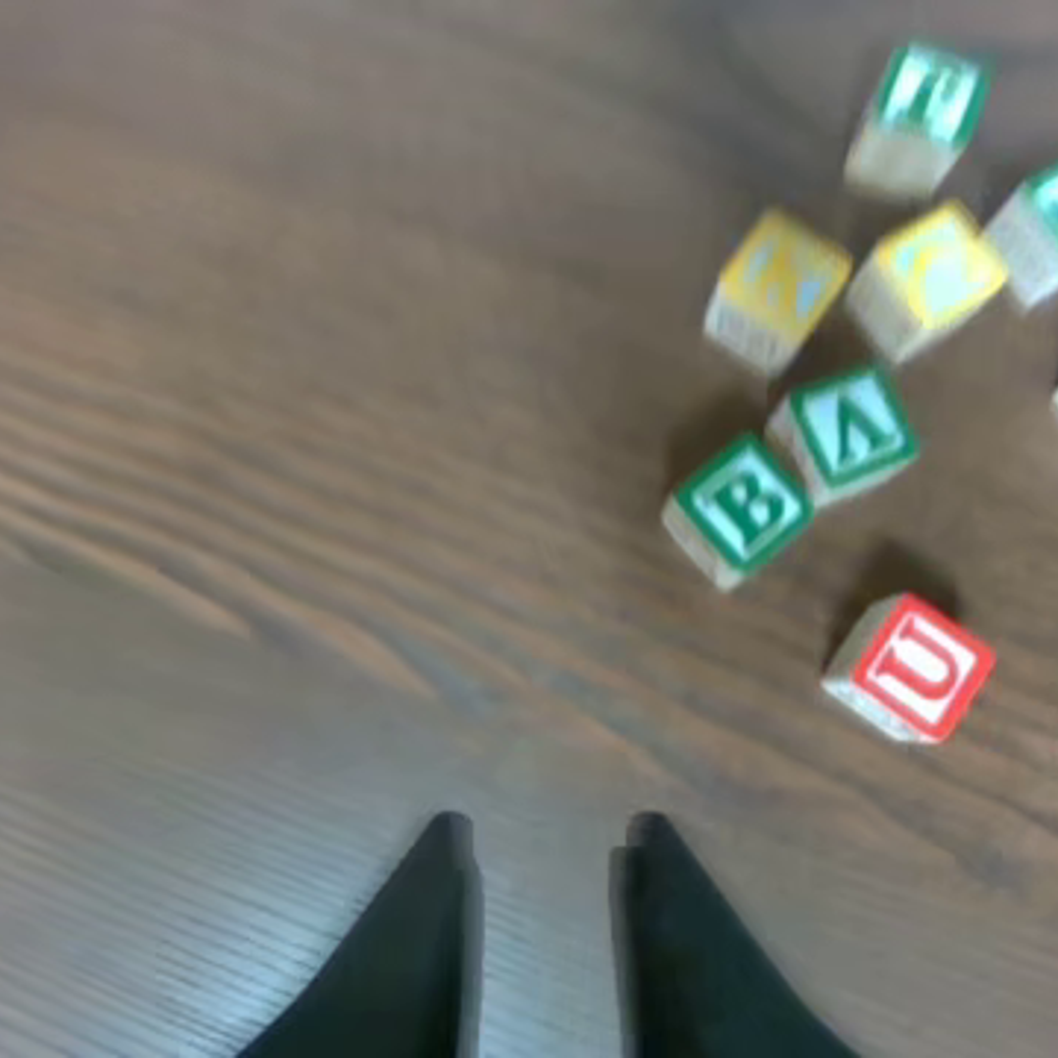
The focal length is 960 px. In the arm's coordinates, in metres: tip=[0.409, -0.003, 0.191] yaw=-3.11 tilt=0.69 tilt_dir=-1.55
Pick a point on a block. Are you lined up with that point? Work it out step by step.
Block: pixel (906, 671)
Spot straight below the gripper: (524, 794)
Error right in the image ~ 0.103 m
Error up in the image ~ 0.034 m
Image right, in the arm's axes = (cos(yaw), sin(yaw)) = (cos(-3.11), sin(-3.11)) = (-1.000, -0.032)
Image up, in the arm's axes = (-sin(yaw), cos(yaw)) = (0.032, -1.000)
Move = error right * image right + error up * image up = 0.103 * (-1.000, -0.032) + 0.034 * (0.032, -1.000) = (-0.102, -0.037) m
Target = tip + move = (0.409, -0.003) + (-0.102, -0.037) = (0.307, -0.040) m
Length of the move = sqrt((-0.102)**2 + (-0.037)**2) = 0.109 m
Lined up (within 0.02 m)? 0.109 >= 0.02, so no
